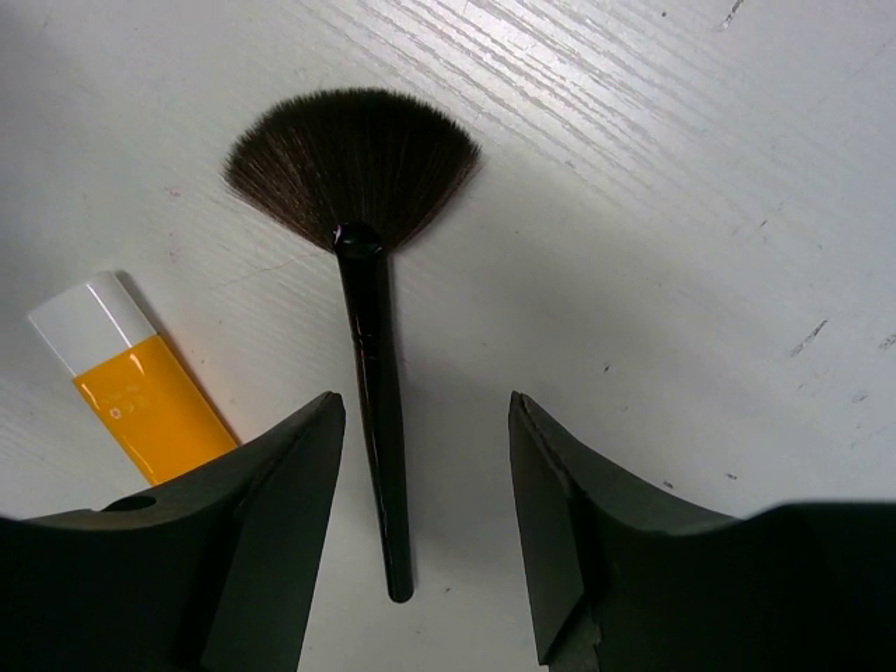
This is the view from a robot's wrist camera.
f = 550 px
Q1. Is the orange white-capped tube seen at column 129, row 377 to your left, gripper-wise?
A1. Yes.

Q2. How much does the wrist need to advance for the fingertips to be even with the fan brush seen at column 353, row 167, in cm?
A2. Around 6.0 cm.

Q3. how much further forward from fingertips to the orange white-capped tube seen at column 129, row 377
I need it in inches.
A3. Around 1.1 in.

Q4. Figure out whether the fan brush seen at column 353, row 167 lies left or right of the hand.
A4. Left.

